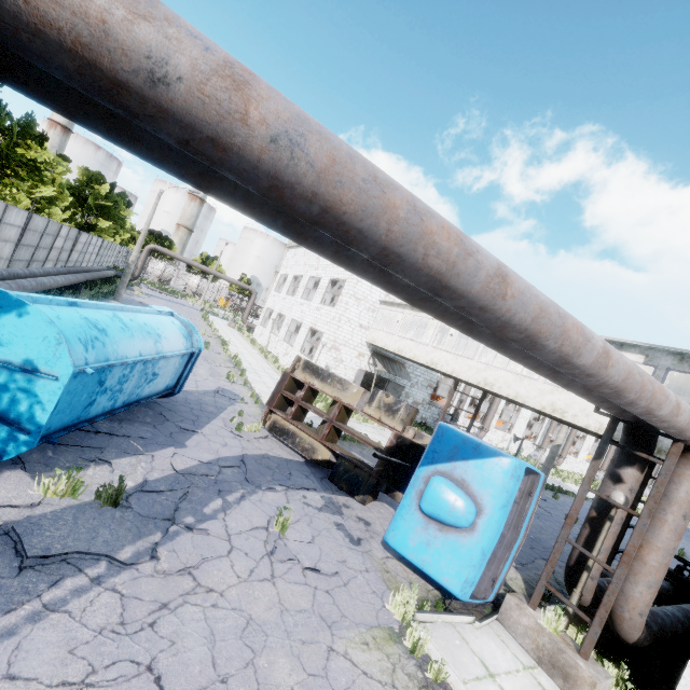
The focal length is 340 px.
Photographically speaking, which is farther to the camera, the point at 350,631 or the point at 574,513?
the point at 574,513

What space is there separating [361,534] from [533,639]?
3750mm

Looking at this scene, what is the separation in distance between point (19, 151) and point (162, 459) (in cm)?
1920

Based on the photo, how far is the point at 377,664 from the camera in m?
4.98

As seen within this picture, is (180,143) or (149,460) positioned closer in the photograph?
(180,143)

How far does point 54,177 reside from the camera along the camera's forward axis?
27422mm

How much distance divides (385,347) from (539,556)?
13.1 meters

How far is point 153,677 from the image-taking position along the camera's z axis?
12.1 ft

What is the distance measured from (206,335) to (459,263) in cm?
2728

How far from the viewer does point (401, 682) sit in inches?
191

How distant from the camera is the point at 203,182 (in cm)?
272

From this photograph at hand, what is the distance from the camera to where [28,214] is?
18.8 m

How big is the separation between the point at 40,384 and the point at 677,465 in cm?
1123

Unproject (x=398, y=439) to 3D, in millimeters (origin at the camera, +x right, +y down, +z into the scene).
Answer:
(1524, 2694, 9852)

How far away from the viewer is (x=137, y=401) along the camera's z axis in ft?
28.1

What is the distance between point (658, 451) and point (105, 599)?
42.3ft

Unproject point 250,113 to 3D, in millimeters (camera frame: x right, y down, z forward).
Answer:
(-514, -1261, 1881)

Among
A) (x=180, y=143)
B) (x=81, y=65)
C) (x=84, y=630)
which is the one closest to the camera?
(x=81, y=65)

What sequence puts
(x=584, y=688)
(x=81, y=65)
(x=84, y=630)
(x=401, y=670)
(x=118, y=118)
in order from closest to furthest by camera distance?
1. (x=81, y=65)
2. (x=118, y=118)
3. (x=84, y=630)
4. (x=401, y=670)
5. (x=584, y=688)

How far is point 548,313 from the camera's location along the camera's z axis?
11.0ft

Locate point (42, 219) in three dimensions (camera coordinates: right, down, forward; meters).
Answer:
(-17.98, -7.47, 20.52)

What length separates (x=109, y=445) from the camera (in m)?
7.42

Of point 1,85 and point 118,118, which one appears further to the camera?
point 1,85
